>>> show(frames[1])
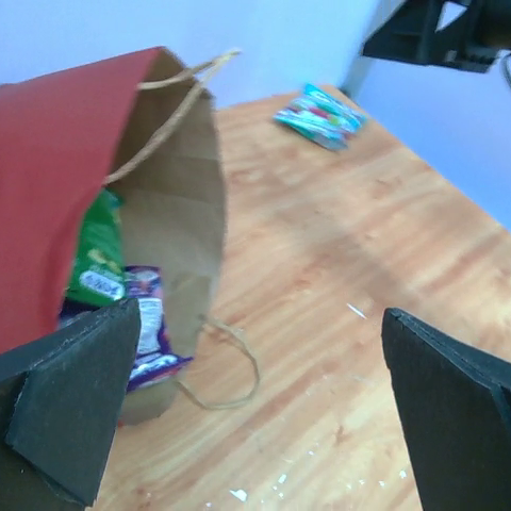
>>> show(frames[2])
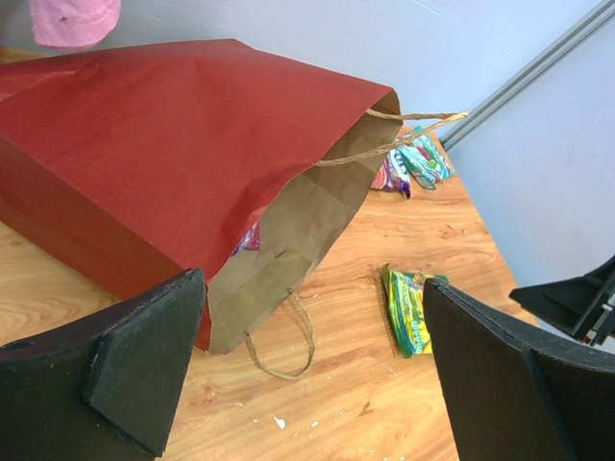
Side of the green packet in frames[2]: right.
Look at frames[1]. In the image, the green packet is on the left.
